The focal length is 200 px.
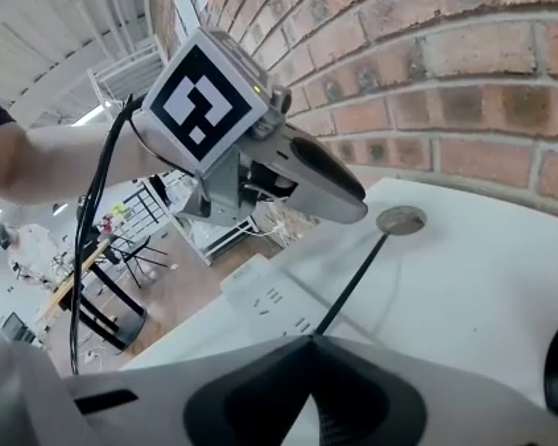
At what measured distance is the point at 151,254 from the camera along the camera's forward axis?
2.918m

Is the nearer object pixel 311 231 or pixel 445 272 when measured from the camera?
pixel 445 272

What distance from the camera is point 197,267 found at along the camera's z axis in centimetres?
195.3

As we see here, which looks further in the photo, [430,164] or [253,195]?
[430,164]

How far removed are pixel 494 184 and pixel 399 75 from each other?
0.174 meters

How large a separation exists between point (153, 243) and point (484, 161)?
3.992 metres

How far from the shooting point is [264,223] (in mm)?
1535

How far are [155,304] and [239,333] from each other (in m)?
2.097

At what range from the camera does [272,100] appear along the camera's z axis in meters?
0.146

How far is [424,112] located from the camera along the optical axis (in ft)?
0.610

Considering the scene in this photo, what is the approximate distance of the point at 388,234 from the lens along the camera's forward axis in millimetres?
192

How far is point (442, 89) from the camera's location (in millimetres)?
150

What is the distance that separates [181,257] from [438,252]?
8.375 feet

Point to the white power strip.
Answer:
[259, 290]

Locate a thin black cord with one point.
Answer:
(348, 283)

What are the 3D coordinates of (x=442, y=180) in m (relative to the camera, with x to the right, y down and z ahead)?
(0.214, -0.061, 0.208)

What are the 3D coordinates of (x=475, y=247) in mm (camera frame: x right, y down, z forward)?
(171, 20, 123)

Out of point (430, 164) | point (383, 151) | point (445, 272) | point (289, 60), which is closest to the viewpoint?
point (445, 272)

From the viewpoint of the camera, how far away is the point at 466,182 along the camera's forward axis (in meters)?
0.178
